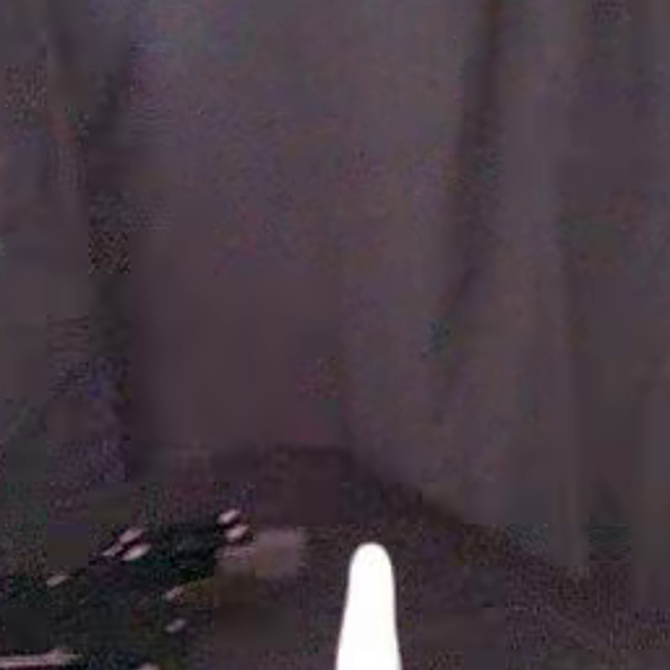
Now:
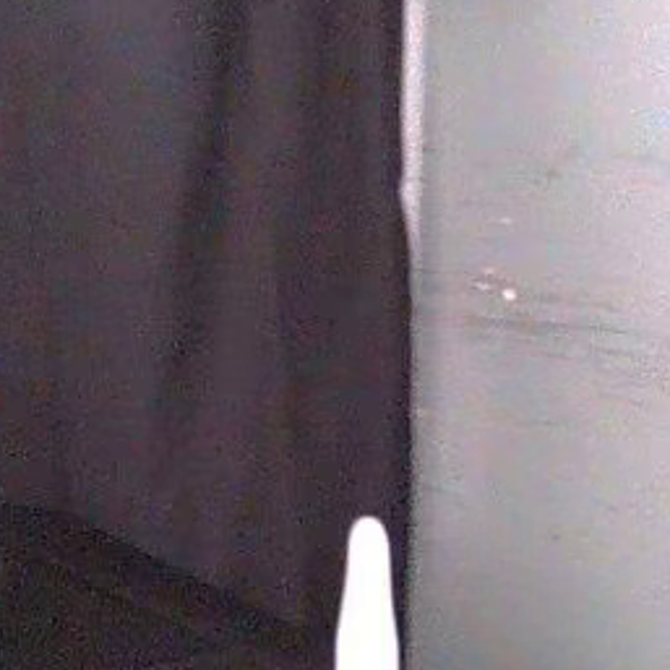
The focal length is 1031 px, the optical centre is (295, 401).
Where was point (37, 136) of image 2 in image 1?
[312, 78]
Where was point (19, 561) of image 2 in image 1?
[305, 501]
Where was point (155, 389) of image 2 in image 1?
[431, 327]
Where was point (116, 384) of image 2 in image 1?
[392, 322]
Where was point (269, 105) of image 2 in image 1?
[550, 25]
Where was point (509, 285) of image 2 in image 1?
out of view
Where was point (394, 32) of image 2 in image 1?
out of view
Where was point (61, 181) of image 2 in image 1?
[336, 121]
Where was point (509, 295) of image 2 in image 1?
out of view
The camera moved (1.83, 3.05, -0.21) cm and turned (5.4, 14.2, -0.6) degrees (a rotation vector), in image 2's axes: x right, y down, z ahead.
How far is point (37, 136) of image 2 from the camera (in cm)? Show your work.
Same point in image 1: (312, 78)
Lens distortion: small
With the camera's turn undone = (312, 78) rotated by (-5.4, -14.2, 0.6) degrees = (58, 174)
Disparity in y = 174 - 136 = 38 px
Pixels from centre = 174 - 401 = -227 px
Depth = (focal length × move down - pixels from centre × move ahead) / disparity = (1031 × 3.05 - (-227) × (-0.21)) / 38 = (3144.55 - 47.67) / 38 = 3096.88 / 38 = 81.5 cm
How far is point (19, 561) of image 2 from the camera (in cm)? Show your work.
Same point in image 1: (305, 501)
Lens distortion: small
With the camera's turn undone = (305, 501) rotated by (-5.4, -14.2, 0.6) degrees = (41, 604)
Disparity in y = 604 - 561 = 43 px
Pixels from centre = 604 - 401 = 203 px
Depth = (focal length × move down - pixels from centre × move ahead) / disparity = (1031 × 3.05 - 203 × (-0.21)) / 43 = (3144.55 - (-42.63)) / 43 = 3187.18 / 43 = 74.1 cm
